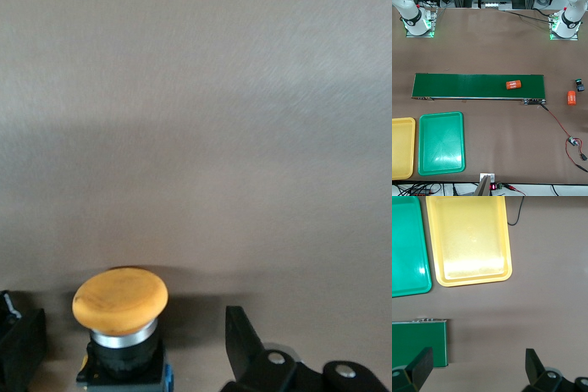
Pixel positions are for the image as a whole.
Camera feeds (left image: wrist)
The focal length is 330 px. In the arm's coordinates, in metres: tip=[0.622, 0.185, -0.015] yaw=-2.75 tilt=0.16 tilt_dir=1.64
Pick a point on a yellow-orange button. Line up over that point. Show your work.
Yellow-orange button: pixel (120, 301)
Going straight down, the gripper lands at: (136, 316)
Error right in the picture ≈ -0.002 m
Error up in the picture ≈ 0.028 m
Picture right, in the arm's axes = (cos(yaw), sin(yaw)) = (cos(-2.75), sin(-2.75)) = (-0.924, -0.382)
Picture up, in the arm's axes = (-sin(yaw), cos(yaw)) = (0.382, -0.924)
Move = error right × picture right + error up × picture up = -0.002 × (-0.924, -0.382) + 0.028 × (0.382, -0.924) = (0.013, -0.025) m
Goal = tip + move = (0.622, 0.185) + (0.013, -0.025) = (0.635, 0.160) m
Length of the move = √(0.013² + (-0.025)²) = 0.028 m
Lined up before moving (within 0.02 m)? 0.028 ≥ 0.02, so no
